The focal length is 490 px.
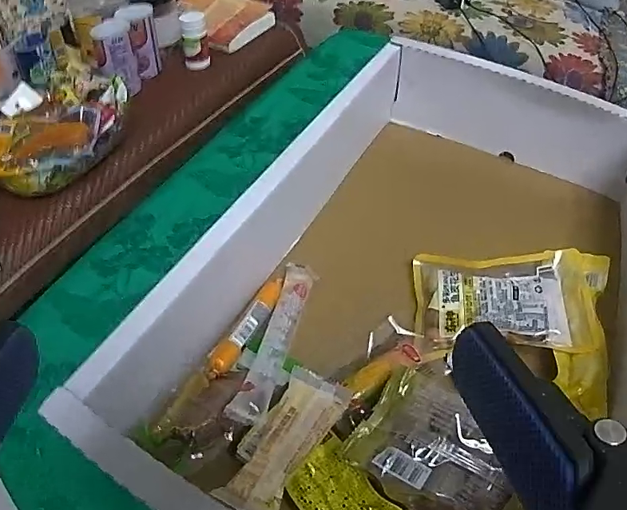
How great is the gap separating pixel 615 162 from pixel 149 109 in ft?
2.094

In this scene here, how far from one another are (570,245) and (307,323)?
267 millimetres

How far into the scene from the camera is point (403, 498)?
27.0cm

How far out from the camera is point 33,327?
36.2 centimetres

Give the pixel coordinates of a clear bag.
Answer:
(436, 458)

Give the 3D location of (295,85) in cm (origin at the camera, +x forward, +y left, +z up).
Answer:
(61.0, 2.1, 21.8)

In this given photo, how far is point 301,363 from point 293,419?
0.061 m

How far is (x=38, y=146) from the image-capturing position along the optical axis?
20.53 inches

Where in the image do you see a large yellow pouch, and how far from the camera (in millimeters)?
[516, 294], 362 millimeters

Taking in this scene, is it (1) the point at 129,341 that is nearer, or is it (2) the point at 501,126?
(1) the point at 129,341

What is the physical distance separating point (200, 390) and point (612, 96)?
0.917 metres

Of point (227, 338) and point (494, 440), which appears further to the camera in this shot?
point (227, 338)

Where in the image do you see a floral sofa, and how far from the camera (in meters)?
(596, 42), 0.924 meters

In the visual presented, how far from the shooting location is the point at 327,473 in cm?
28.7

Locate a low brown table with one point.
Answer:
(93, 210)

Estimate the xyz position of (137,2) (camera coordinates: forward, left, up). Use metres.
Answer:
(0.711, 0.289, 0.421)

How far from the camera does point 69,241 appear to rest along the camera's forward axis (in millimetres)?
564

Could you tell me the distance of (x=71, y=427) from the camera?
0.215 m

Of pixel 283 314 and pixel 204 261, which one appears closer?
pixel 204 261

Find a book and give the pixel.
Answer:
(228,14)

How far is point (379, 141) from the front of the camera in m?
0.522

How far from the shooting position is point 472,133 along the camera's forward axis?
0.514 metres
